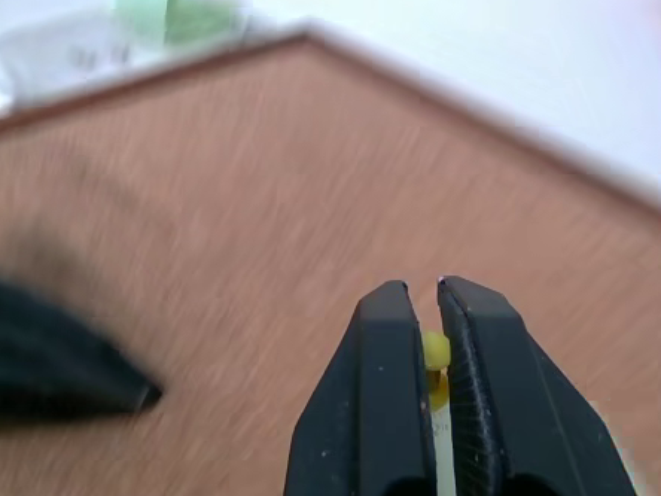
### hey which is further back, the cork board at (268,218) or point (124,6)
point (124,6)

### hey which is further back, point (532,197) or point (402,69)
point (402,69)

### hey which is further back, point (252,453) or point (478,398)
point (252,453)

### hey which is further back, point (18,396) or point (402,250)
point (402,250)

### What's the as-the-crow-flies distance from point (478,398) to the cork board at (268,218)? Answer in cm.
15.7

